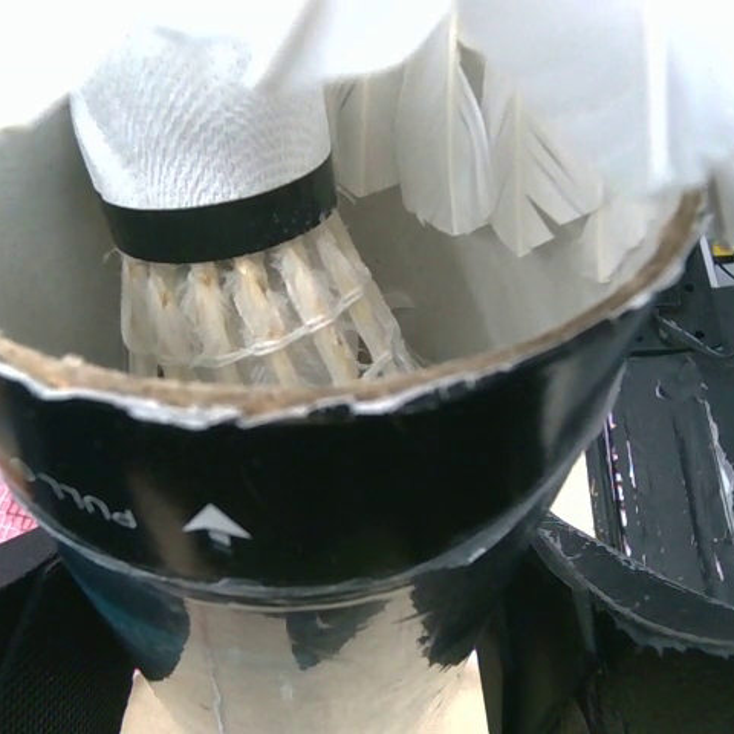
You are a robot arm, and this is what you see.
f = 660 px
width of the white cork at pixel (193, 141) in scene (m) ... 0.018
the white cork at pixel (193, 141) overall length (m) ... 0.030
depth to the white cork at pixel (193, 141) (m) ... 0.078
